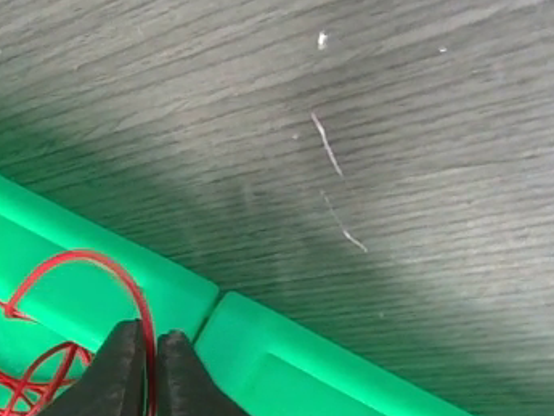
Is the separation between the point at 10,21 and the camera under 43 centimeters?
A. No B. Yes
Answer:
B.
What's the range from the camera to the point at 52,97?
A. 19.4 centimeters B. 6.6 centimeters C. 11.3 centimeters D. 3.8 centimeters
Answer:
A.
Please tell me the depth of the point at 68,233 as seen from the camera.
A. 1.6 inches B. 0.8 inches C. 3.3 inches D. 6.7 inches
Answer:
D.
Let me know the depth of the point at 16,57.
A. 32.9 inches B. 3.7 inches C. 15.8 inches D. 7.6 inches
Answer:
D.
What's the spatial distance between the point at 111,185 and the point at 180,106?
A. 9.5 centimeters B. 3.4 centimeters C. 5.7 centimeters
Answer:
B.
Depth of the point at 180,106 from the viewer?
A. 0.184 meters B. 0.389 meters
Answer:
A.
